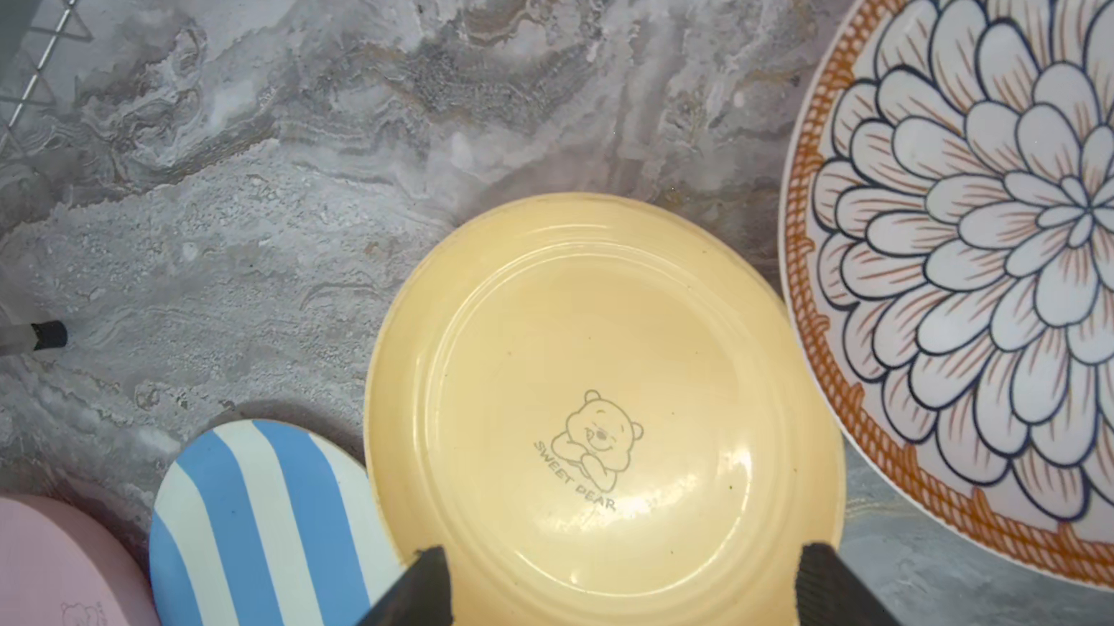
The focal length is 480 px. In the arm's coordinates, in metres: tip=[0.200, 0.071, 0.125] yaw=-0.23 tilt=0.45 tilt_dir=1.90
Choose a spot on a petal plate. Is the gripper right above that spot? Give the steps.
Petal plate: at (1063, 213)
Going straight down, the gripper lands at: (687, 405)
Gap right in the picture: about 0.127 m
Gap up in the picture: about 0.073 m
Picture right, in the arm's axes = (cos(yaw), sin(yaw)) = (cos(-0.23), sin(-0.23)) = (0.974, -0.228)
Picture up, in the arm's axes = (-sin(yaw), cos(yaw)) = (0.228, 0.974)
Move = gap right * picture right + gap up * picture up = 0.127 * (0.974, -0.228) + 0.073 * (0.228, 0.974) = (0.140, 0.042) m
New position = tip + move = (0.200, 0.071) + (0.140, 0.042) = (0.340, 0.113) m
Distance to move = sqrt(0.140^2 + 0.042^2) = 0.146 m
Lined up (within 0.02 m)? 0.146 >= 0.02, so no
